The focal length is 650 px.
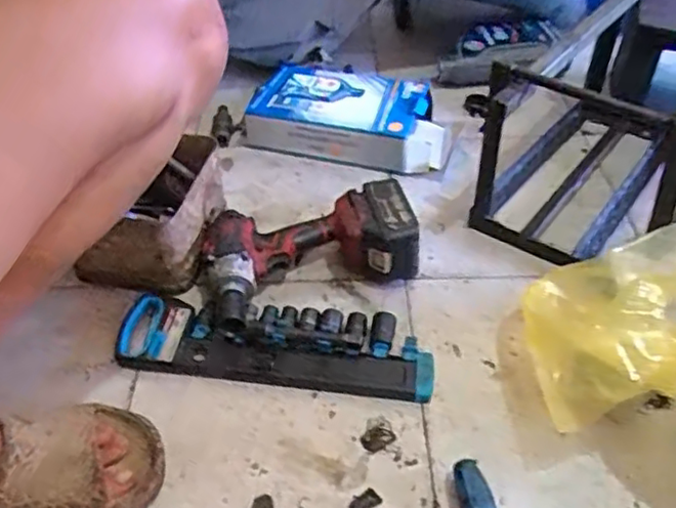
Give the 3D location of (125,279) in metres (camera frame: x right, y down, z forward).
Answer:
(-0.248, 0.029, 0.749)

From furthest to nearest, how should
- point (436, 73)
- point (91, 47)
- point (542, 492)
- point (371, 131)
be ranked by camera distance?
point (436, 73)
point (371, 131)
point (542, 492)
point (91, 47)

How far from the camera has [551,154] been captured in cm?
99.3

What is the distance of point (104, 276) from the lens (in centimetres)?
75.4

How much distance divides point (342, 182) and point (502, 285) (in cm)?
28.1

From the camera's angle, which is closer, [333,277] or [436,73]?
[333,277]

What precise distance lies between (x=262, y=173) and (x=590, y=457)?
57.6cm

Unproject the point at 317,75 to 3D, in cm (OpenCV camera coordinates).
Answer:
(-3.2, -27.2, 99.0)

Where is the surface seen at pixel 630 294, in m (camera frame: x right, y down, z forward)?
(0.260, 0.036, 0.596)

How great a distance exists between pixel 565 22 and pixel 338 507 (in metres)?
0.86

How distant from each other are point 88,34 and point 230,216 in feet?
1.20

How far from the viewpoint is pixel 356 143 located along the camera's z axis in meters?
0.92

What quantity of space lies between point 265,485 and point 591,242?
533mm

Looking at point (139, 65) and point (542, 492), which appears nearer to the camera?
point (139, 65)

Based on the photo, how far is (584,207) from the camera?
0.89 meters

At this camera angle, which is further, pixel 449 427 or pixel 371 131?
pixel 371 131

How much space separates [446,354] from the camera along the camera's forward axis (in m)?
0.71

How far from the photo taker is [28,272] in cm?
47.6

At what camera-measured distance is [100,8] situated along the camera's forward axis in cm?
42.5

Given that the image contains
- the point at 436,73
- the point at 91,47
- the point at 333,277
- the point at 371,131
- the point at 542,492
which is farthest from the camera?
the point at 436,73

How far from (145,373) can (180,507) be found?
0.523ft

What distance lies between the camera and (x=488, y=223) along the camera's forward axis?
2.764 ft

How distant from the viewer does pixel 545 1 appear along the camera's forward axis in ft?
3.36
